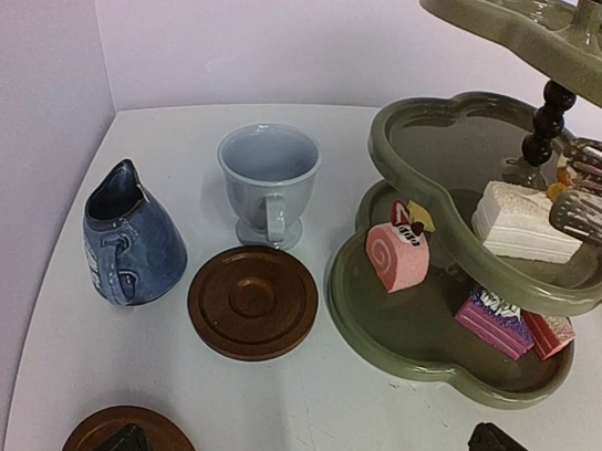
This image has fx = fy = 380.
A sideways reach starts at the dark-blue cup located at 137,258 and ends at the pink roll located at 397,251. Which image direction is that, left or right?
right

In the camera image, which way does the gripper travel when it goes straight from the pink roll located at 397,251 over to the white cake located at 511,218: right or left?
right

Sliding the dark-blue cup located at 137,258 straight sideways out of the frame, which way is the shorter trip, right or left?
left

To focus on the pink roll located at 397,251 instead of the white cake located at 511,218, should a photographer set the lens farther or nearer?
farther

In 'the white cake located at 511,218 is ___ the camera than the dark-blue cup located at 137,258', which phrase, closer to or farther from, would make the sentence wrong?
farther from

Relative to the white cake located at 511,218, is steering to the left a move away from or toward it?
away from

